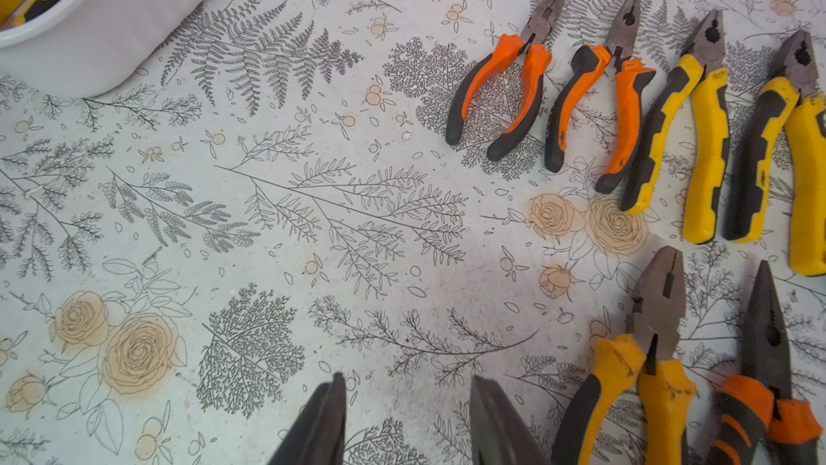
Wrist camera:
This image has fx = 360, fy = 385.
Prompt: In the camera's view, shifting the gripper which way, left or right, would narrow the sideways gap to the yellow-and-black pliers seen at column 697, row 78?
Response: Right

Prompt: Cropping away the lower part of the picture bit by bit, which of the yellow-handled pliers seen at column 637, row 355 or the yellow-and-black pliers seen at column 697, row 78 is the last to remain?
Response: The yellow-and-black pliers

Prompt: Suppose the image is cut in two down the middle and only the right piece is saved. Is the part of the white plastic storage box seen at column 79, row 49 in the saved piece?
Response: No

Prompt: To hide the yellow-and-black pliers seen at column 697, row 78, which half of the photo should you cover, the left or right?
Response: Right

